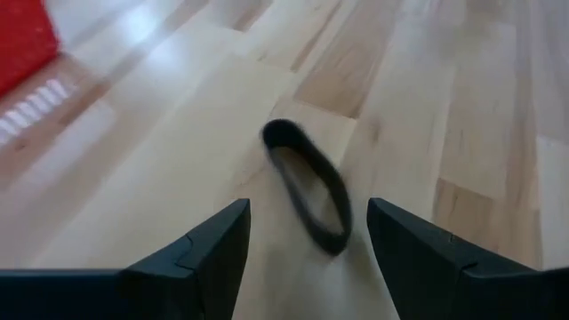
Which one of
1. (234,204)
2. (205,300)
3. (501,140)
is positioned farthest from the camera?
(501,140)

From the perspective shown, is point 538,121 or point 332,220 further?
point 538,121

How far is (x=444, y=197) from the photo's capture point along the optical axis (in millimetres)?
128

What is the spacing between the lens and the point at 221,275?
0.238 ft

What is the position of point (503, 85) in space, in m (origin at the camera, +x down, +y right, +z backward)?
(-0.045, 0.129, -0.169)

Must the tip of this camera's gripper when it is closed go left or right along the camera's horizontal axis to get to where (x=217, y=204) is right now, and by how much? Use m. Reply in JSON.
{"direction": "left", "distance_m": 0.040}

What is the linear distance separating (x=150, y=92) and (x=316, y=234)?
0.390ft

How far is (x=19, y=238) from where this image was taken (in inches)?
4.47

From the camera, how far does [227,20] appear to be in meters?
0.200

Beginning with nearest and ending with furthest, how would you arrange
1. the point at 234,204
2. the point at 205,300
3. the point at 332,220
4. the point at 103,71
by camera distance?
the point at 205,300 < the point at 234,204 < the point at 332,220 < the point at 103,71

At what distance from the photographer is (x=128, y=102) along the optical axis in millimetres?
155

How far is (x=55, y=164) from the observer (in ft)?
0.436

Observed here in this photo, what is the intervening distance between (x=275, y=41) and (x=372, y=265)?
0.147 m

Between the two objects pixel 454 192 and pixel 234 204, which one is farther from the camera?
pixel 454 192

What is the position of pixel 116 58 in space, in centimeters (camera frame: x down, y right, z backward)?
(-6.4, -10.4, -17.5)

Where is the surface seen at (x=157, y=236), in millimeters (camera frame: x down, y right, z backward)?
(30, -52, -115)

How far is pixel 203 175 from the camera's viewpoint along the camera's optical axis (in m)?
0.131

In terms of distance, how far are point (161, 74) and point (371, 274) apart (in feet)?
0.503

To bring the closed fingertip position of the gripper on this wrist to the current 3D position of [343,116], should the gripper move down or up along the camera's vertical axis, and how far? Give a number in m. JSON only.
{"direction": "up", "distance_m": 0.044}

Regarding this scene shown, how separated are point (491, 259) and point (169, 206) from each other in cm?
11.2

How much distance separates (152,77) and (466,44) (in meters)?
0.202

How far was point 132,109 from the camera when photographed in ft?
0.500

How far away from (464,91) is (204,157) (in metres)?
0.151

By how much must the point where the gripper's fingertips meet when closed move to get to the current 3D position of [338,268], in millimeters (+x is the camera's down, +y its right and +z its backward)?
(21, 10, -1)

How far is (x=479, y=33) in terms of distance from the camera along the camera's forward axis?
0.198 m

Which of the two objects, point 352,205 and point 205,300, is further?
point 352,205

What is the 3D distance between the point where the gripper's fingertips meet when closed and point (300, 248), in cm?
1.6
